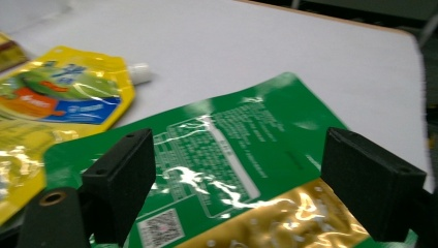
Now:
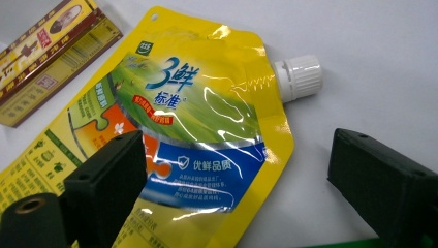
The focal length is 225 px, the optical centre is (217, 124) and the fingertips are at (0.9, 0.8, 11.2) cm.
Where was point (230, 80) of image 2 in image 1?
[105, 71]
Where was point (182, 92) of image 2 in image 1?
[75, 77]
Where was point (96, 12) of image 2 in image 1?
[10, 42]
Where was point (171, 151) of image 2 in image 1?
[66, 104]
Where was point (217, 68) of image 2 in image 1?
[98, 67]
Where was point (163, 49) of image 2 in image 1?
[65, 61]
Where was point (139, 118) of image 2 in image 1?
[45, 91]
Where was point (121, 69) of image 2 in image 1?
[31, 71]
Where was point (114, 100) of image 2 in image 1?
[24, 85]
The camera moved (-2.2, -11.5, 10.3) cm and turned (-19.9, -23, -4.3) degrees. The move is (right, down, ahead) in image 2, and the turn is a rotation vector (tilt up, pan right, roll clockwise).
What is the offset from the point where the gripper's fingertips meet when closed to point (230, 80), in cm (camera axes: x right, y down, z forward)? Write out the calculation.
Same point in image 1: (105, 71)
Lens distortion: small
Without the rotation = (105, 71) rotated by (19.9, 23, 4.3) degrees = (203, -17)
Disparity in y = -17 - 80 = -97 px
Pixels from centre = -17 - 124 = -141 px
Depth = (focal length · move down - pixels from centre · move ahead) / disparity = (225 · (-11.5) - (-141) · 10.3) / (-97) = (-2587.5 - (-1452.3)) / (-97) = -1135.2 / (-97) = 11.7 cm
Right of the camera = (x - centre x) · depth / focal length = (230 - 217) · 11.7 / 225 = 0.7 cm
Down from the camera = (y - centre y) · depth / focal length = (80 - 124) · 11.7 / 225 = -2.3 cm
From the fingertips = (right, down, depth) - fingertips = (0.7, -2.3, 11.7) - (0.9, 0.8, 11.2) = (-0.2, -3.1, 0.5) cm
Would closing now pinch that exact spot? no
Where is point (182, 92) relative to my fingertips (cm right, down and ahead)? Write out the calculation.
Same point in image 1: (75, 77)
Lens distortion: small
Without the rotation = (75, 77) rotated by (19.9, 23, 4.3) degrees = (177, -8)
Disparity in y = -8 - 92 = -100 px
Pixels from centre = -8 - 124 = -132 px
Depth = (focal length · move down - pixels from centre · move ahead) / disparity = (225 · (-11.5) - (-132) · 10.3) / (-100) = (-2587.5 - (-1359.6)) / (-100) = -1227.9 / (-100) = 12.3 cm
Right of the camera = (x - centre x) · depth / focal length = (182 - 217) · 12.3 / 225 = -1.9 cm
Down from the camera = (y - centre y) · depth / focal length = (92 - 124) · 12.3 / 225 = -1.7 cm
From the fingertips = (right, down, depth) - fingertips = (-1.9, -1.7, 12.3) - (0.9, 0.8, 11.2) = (-2.8, -2.5, 1.1) cm
Would closing now pinch that exact spot? no
